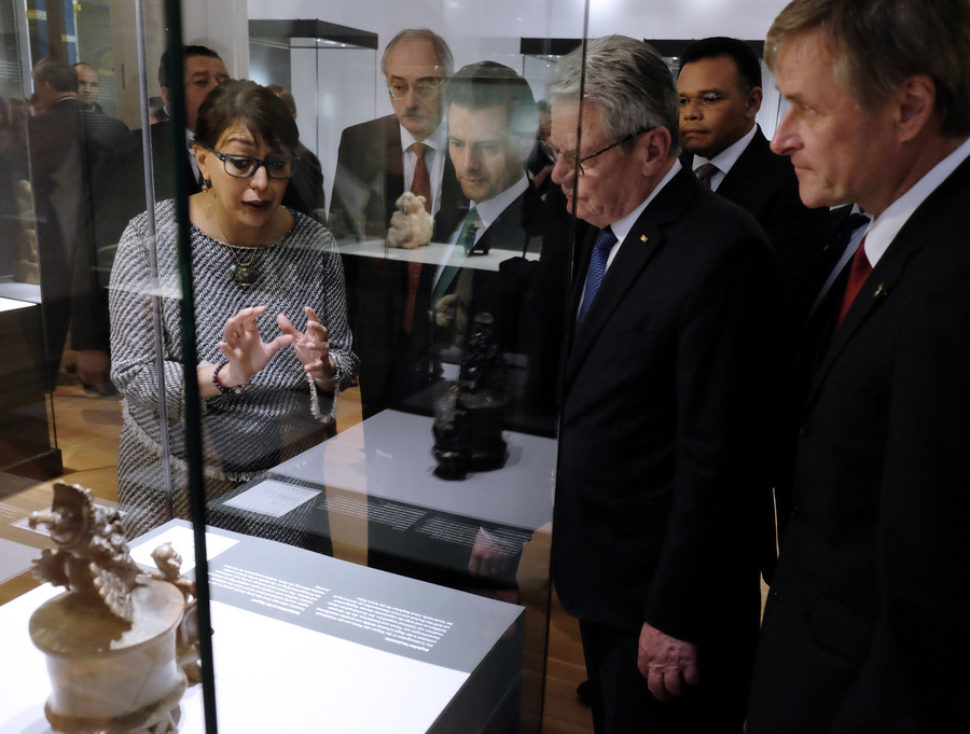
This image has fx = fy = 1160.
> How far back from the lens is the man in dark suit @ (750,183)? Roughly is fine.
2.4 metres
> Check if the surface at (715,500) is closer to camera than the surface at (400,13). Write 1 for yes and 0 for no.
0
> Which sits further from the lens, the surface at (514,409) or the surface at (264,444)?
the surface at (514,409)
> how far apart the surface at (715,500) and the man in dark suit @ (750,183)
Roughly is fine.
1.2 metres
